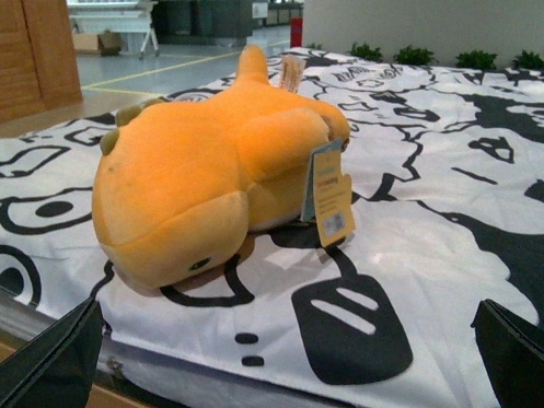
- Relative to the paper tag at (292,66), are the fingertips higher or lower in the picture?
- lower
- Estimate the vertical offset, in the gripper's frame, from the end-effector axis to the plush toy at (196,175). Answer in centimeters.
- 5.1 centimeters down
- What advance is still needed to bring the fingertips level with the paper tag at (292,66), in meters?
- 0.352 meters
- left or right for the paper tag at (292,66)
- right
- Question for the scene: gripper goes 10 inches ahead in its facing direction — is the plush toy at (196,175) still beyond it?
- no
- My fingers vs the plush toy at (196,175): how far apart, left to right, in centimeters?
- 4.5 centimeters to the left
